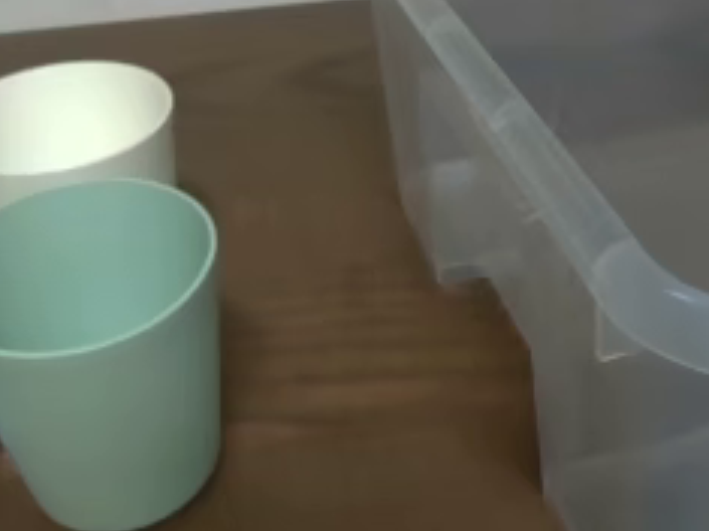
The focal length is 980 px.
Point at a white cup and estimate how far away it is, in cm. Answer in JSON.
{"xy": [67, 125], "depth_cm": 36.5}
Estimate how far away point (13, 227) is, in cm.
29.1
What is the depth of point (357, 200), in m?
0.434
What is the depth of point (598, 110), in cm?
44.5
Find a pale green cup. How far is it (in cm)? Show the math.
Pixel: (73, 279)
Endpoints: (70, 189), (79, 529)
Size in the image = sqrt((79 - 70)**2 + (529 - 189)**2) = 340 px
Physical size ~ 10.0 cm
Distance = focal length * physical size / size in the image = 980 * 10.0 / 340 = 28.8 cm
